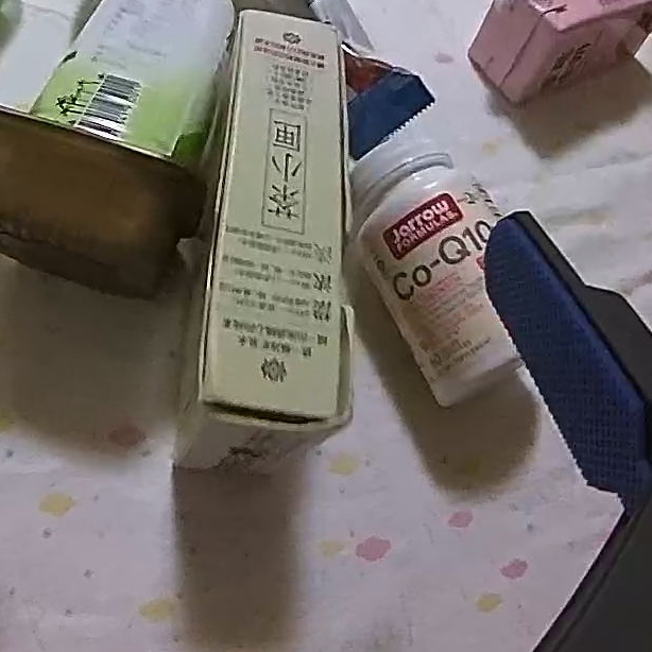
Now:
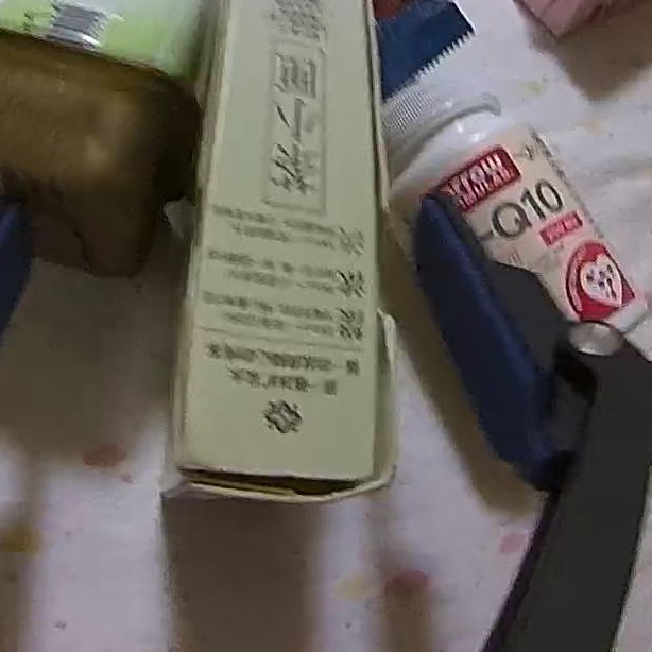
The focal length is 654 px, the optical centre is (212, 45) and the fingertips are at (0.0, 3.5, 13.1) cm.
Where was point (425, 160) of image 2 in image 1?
[386, 205]
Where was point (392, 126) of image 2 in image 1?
[358, 178]
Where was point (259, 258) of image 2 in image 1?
[258, 263]
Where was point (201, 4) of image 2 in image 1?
[214, 77]
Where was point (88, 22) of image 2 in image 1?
[126, 90]
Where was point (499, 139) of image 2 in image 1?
[447, 187]
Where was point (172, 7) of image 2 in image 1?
[191, 80]
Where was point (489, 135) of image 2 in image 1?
[439, 184]
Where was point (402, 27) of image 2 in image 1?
[375, 96]
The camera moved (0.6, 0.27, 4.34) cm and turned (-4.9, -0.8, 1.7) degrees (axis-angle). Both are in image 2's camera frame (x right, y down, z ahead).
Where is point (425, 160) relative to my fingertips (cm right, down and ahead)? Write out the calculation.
Same point in image 1: (386, 205)
Lens distortion: small
Corrected for the turn = (386, 205) rotated by (4.9, 0.8, -1.7) degrees = (397, 142)
Shift in x = 397 - 425 = -28 px
Pixels from centre = 397 - 212 = 185 px
Depth = (focal length * move right - pixels from centre * move ahead) / shift = (654 * 0.6 - 185 * 4.34) / (-28) = (392.4 - 802.9) / (-28) = -410.5 / (-28) = 14.7 cm
Right of the camera: about 5.0 cm
Down from the camera: about 2.7 cm
Offset = (right, down, depth) - fingertips = (5.0, 2.7, 14.7) - (0.0, 3.5, 13.1) = (5.0, -0.8, 1.6) cm
Between the fingers? no
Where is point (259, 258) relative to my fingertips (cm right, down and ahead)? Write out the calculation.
Same point in image 1: (258, 263)
Lens distortion: too large to triangulate
Estimated depth: about 9.4 cm
Right of the camera = (x - centre x) * depth / focal length = (259 - 212) * 9.4 / 654 = 0.7 cm
Down from the camera = (y - centre y) * depth / focal length = (258 - 45) * 9.4 / 654 = 3.1 cm
Offset = (right, down, depth) - fingertips = (0.7, 3.1, 9.4) - (0.0, 3.5, 13.1) = (0.7, -0.4, -3.7) cm
Between the fingers? maybe
